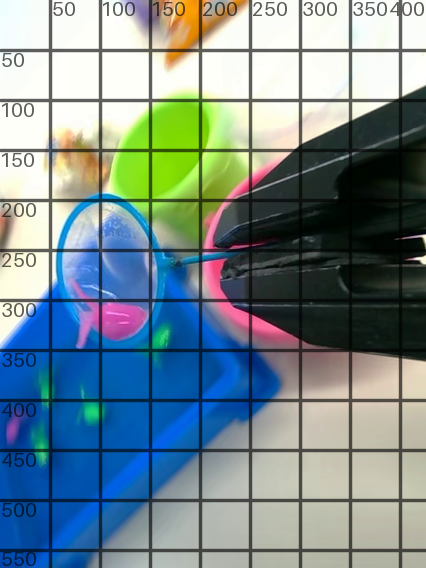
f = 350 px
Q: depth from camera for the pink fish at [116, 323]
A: I'd say 179 millimetres.
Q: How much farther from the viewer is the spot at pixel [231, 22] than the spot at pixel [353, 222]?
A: 416 millimetres more distance.
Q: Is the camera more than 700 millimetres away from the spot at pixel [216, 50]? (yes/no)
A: No.
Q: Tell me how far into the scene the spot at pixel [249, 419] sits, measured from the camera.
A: Roughly 279 millimetres from the viewpoint.
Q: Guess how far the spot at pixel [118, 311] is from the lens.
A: Somewhere near 179 millimetres.
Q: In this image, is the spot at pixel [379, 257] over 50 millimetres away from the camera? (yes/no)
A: Yes.
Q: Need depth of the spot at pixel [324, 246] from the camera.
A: Estimated at 60 millimetres.
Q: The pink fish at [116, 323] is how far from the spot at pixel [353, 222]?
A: 141 millimetres
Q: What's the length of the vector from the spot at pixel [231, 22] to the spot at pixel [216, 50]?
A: Around 45 millimetres, point to point.
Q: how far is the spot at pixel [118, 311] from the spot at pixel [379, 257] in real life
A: Roughly 141 millimetres in a straight line.
